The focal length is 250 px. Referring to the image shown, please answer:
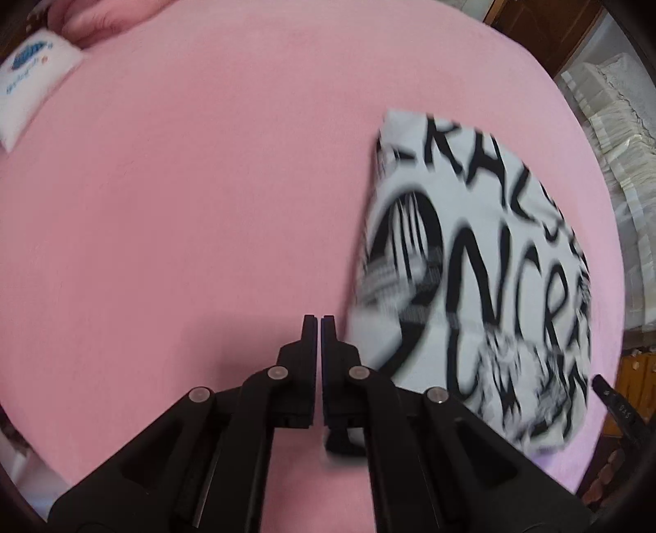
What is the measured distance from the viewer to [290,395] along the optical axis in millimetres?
78

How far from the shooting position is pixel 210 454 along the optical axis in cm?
5.6

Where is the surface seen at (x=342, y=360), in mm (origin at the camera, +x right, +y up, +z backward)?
(7, -36, -94)

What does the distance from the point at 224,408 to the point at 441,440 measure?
0.224 ft

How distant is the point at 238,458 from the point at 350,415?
0.125 ft

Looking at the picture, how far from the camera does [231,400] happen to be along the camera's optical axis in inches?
2.88

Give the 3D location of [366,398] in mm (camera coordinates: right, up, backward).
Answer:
(14, -42, -73)

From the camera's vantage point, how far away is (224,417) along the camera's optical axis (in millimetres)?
69

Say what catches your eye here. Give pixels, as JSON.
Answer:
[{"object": "small white pillow", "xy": [33, 78]}]

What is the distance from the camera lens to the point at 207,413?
0.065 metres

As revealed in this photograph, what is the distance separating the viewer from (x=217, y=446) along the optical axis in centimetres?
6.0

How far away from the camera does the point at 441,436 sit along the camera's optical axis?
0.055 m

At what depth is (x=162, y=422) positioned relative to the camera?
0.056m

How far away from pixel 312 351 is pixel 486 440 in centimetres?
7.4
